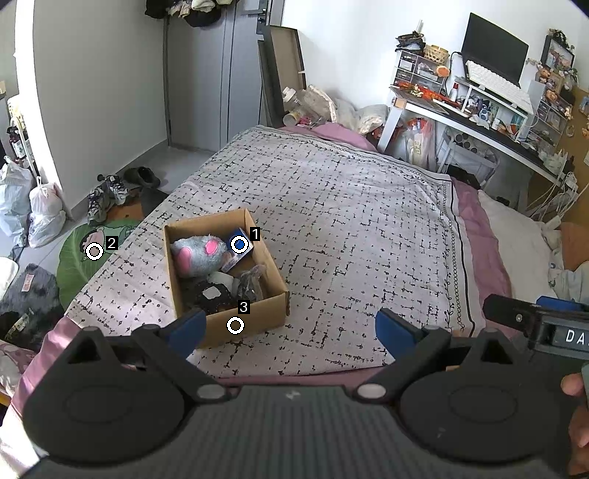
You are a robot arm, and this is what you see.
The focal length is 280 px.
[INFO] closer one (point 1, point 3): point 3
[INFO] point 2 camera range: 100.3 centimetres
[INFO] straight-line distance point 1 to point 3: 15.2 centimetres
